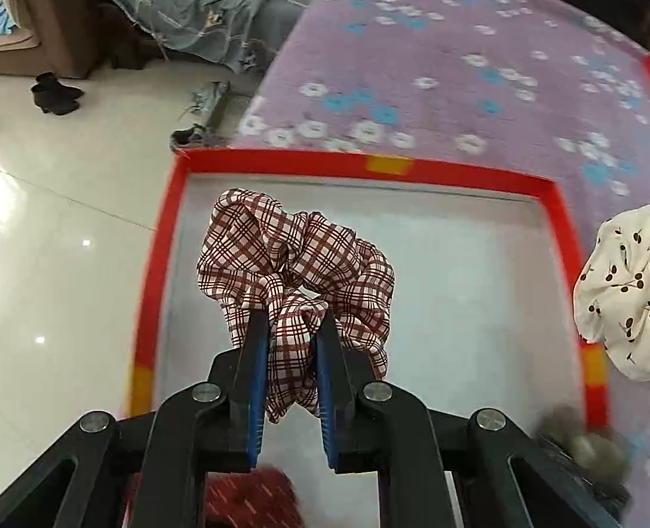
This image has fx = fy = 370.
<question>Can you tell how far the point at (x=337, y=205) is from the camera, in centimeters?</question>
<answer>22.4 centimeters</answer>
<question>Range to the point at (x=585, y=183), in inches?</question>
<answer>10.8 inches</answer>
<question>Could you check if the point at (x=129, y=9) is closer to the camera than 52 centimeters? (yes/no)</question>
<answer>no</answer>
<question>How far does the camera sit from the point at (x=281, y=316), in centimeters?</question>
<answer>11.5 centimeters</answer>
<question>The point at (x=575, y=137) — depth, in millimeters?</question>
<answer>297 millimeters</answer>
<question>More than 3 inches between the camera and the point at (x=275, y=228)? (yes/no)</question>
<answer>yes</answer>
